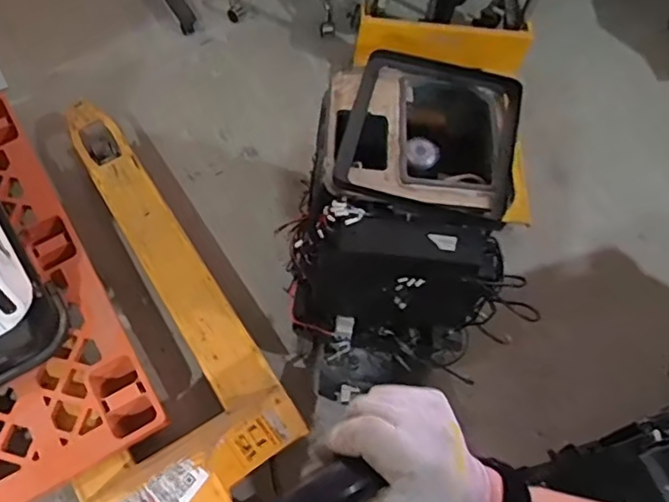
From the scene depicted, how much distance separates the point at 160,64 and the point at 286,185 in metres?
0.69

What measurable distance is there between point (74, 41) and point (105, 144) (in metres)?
0.53

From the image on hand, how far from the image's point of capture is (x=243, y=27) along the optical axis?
2.14 metres

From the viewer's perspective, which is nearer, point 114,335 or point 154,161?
point 114,335

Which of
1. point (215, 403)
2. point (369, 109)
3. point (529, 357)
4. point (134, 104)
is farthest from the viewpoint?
point (134, 104)

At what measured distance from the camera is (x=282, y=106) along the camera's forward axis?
2.19 meters

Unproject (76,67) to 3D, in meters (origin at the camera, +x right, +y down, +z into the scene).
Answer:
(-0.903, -0.640, 1.999)

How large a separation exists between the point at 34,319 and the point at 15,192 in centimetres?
50.4

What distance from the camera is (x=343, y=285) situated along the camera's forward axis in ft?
4.45

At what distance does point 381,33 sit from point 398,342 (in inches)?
40.79

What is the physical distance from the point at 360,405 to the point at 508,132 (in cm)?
98.8

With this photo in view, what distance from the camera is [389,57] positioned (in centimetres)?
132.8

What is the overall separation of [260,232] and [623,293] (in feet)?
3.38

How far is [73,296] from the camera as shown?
144.9cm

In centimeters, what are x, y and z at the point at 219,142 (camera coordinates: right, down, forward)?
(-38.2, -35.4, 192.3)

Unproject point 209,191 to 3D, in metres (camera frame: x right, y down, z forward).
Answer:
(-0.394, -0.186, 1.823)

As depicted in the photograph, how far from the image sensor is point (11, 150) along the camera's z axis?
5.300ft

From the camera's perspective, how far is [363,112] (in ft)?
4.22

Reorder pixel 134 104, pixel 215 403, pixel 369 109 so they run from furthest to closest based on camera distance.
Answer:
pixel 134 104 > pixel 215 403 > pixel 369 109

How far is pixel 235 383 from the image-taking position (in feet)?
4.56

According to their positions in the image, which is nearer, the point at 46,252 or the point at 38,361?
the point at 38,361

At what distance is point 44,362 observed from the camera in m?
1.38

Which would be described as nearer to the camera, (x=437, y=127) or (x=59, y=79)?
(x=437, y=127)
